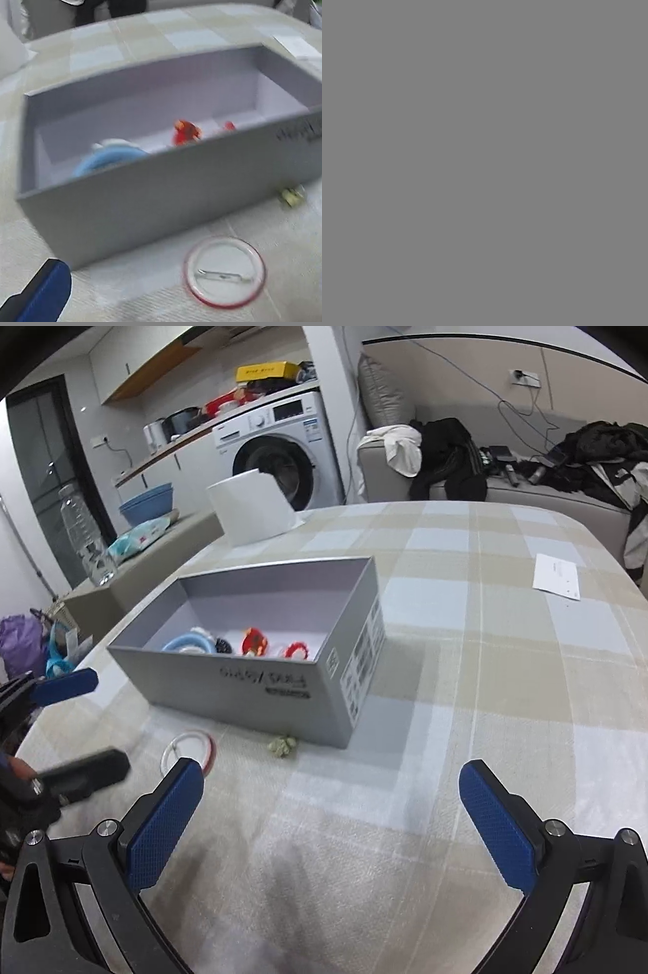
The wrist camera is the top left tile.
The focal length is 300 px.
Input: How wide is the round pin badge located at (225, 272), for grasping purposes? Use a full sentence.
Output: The round pin badge located at (225, 272) is roughly 4.4 centimetres across.
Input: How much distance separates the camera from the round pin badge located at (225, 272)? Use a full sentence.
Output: From the lens, the round pin badge located at (225, 272) is about 15.0 centimetres away.
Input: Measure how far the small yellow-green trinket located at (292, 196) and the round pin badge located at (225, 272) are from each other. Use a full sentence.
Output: The round pin badge located at (225, 272) lies at a distance from the small yellow-green trinket located at (292, 196) of about 6.8 centimetres.
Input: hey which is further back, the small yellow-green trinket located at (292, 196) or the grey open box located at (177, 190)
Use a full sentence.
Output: Ranking the small yellow-green trinket located at (292, 196) and the grey open box located at (177, 190) by depth, the farther comes out as the small yellow-green trinket.
